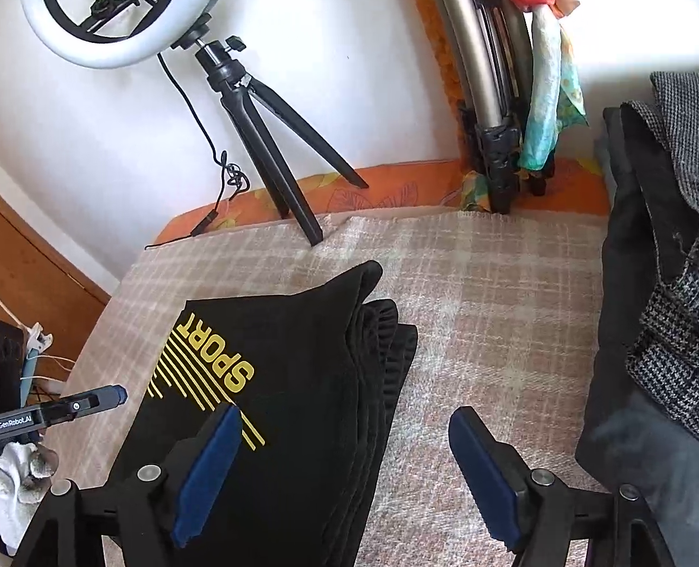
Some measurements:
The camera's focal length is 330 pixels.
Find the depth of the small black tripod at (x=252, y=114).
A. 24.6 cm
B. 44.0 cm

A

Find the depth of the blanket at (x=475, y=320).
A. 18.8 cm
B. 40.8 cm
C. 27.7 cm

A

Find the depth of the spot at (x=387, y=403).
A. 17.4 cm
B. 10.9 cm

A

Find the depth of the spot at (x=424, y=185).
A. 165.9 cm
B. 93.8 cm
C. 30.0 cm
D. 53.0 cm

C

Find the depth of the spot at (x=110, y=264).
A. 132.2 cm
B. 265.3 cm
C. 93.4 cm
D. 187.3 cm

A

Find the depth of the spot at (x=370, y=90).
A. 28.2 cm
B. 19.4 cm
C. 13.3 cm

A

